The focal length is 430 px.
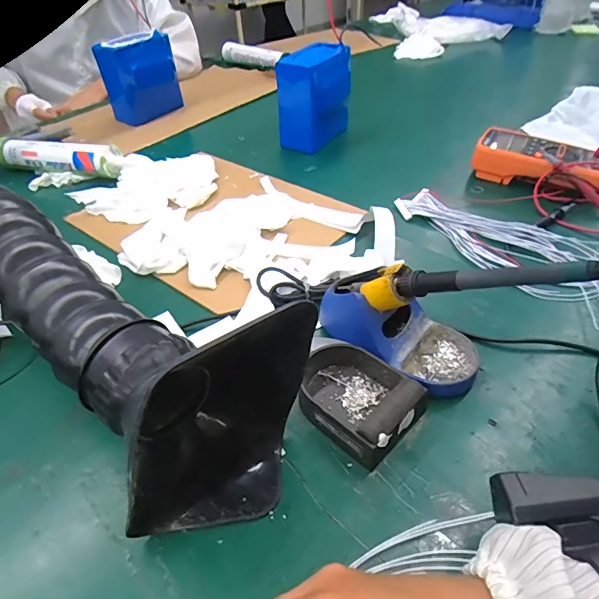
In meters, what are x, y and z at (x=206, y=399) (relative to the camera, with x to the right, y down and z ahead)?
(-0.073, 0.079, 0.338)

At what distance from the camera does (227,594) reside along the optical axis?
0.912 ft

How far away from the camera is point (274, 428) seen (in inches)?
13.88

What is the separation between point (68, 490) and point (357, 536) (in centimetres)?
22.6

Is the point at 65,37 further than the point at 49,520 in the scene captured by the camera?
Yes

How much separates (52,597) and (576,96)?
1.005 metres

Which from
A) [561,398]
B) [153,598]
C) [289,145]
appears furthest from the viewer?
[289,145]

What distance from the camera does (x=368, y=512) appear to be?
312mm

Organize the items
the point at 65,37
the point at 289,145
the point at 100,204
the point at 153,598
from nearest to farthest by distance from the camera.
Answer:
the point at 153,598
the point at 100,204
the point at 289,145
the point at 65,37

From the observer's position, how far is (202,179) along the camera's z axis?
651 millimetres

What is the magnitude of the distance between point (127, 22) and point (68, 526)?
44.73 inches

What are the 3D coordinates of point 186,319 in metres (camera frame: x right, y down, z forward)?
(-0.122, 0.022, 0.465)

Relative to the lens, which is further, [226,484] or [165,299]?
[165,299]

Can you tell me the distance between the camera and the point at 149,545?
30.5 cm

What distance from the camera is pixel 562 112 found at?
0.760 metres

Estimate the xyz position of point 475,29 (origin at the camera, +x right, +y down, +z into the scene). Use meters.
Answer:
(0.459, -0.707, 1.119)

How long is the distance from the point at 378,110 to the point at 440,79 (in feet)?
0.553

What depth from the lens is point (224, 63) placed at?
1.118 m

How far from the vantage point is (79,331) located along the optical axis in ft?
1.057

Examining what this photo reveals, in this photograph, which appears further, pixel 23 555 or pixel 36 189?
pixel 36 189

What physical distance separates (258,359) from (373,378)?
110mm

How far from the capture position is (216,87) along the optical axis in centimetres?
98.6

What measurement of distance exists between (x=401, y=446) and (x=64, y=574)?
0.259m
